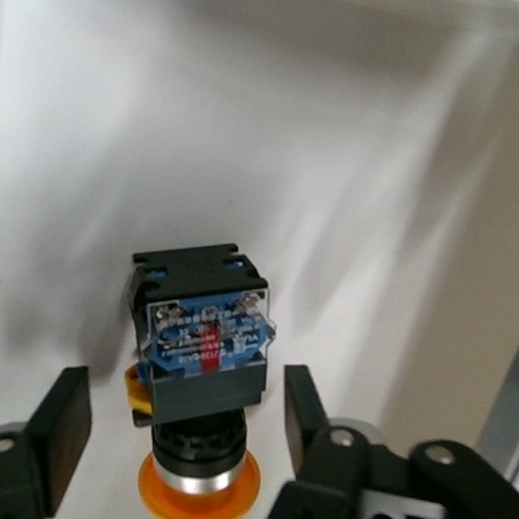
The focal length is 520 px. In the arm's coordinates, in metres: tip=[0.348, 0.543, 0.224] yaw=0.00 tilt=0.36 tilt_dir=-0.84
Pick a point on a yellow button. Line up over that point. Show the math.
Yellow button: pixel (199, 385)
Going straight down, the gripper lands at: (185, 388)
Offset right in the picture ≈ 0.003 m
Offset up in the picture ≈ 0.009 m
Picture right, in the arm's axes = (cos(yaw), sin(yaw)) = (cos(0.00), sin(0.00)) = (1.000, 0.000)
Picture up, in the arm's axes = (-sin(yaw), cos(yaw)) = (0.000, 1.000)
Move = offset right × picture right + offset up × picture up = 0.003 × (1.000, 0.000) + 0.009 × (0.000, 1.000) = (0.003, 0.009) m
Goal = tip + move = (0.348, 0.543) + (0.003, 0.009) = (0.351, 0.552) m
Distance to move = √(0.003² + 0.009²) = 0.009 m
Lined up before the move (within 0.02 m)? 0.009 < 0.02, so yes
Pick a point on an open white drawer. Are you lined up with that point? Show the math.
Open white drawer: pixel (58, 78)
Going straight down, the gripper lands at: (185, 388)
Offset right in the picture ≈ -0.028 m
Offset up in the picture ≈ 0.095 m
Picture right, in the arm's axes = (cos(yaw), sin(yaw)) = (cos(0.00), sin(0.00)) = (1.000, 0.000)
Picture up, in the arm's axes = (-sin(yaw), cos(yaw)) = (0.000, 1.000)
Move = offset right × picture right + offset up × picture up = -0.028 × (1.000, 0.000) + 0.095 × (0.000, 1.000) = (-0.028, 0.095) m
Goal = tip + move = (0.348, 0.543) + (-0.028, 0.095) = (0.320, 0.638) m
Distance to move = √((-0.028)² + 0.095²) = 0.099 m
Lined up (within 0.02 m)? 0.099 ≥ 0.02, so no
